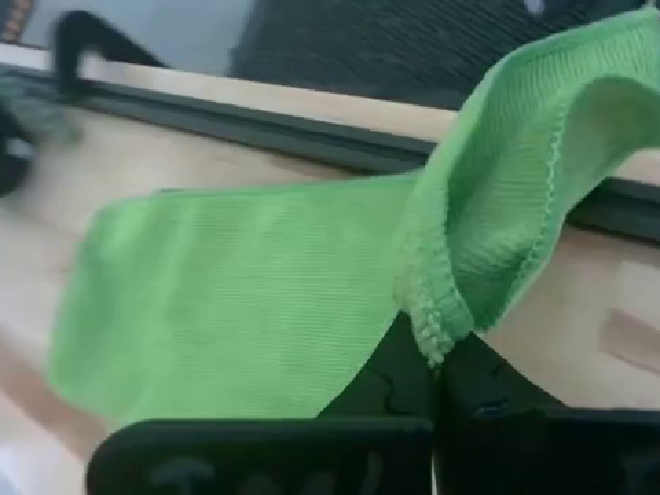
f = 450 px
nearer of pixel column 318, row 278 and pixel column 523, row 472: Pixel column 523, row 472.
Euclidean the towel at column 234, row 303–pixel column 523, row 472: 233mm.
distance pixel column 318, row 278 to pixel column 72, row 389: 189mm.
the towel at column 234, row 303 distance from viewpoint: 266mm.
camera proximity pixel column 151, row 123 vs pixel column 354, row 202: Pixel column 354, row 202.
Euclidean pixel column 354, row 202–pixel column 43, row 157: 314mm.
